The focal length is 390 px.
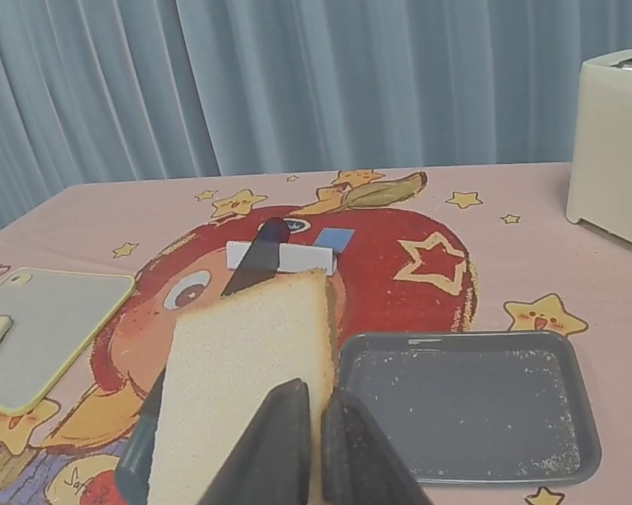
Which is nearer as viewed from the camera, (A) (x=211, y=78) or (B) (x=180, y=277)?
(B) (x=180, y=277)

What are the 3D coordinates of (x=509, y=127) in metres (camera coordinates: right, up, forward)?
(0.475, 0.296, 0.855)

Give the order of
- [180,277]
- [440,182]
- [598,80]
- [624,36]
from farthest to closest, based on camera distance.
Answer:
1. [624,36]
2. [440,182]
3. [180,277]
4. [598,80]

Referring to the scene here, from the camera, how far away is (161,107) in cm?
118.7

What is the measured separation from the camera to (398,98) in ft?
2.989

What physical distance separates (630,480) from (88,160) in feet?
6.141

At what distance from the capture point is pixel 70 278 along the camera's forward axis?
1.455ft

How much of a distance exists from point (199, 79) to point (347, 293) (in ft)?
3.111

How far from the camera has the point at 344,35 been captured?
2.823 ft

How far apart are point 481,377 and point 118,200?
64.6 centimetres

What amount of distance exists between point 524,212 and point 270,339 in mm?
370

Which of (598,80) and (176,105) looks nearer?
(598,80)

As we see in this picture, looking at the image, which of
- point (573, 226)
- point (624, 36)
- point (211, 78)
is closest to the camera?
point (573, 226)

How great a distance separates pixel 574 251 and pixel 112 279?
0.484 meters

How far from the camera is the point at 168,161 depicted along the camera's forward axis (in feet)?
4.307

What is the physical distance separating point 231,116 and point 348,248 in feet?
2.819

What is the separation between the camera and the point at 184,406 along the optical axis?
103mm

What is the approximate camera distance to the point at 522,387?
22.4 centimetres

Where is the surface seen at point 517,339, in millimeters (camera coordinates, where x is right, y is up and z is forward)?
(136, -63, 248)

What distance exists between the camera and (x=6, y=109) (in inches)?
61.51

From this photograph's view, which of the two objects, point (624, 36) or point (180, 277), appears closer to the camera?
point (180, 277)

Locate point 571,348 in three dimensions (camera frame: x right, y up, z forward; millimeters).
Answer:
(165, -67, 226)

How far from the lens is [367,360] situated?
27.1cm
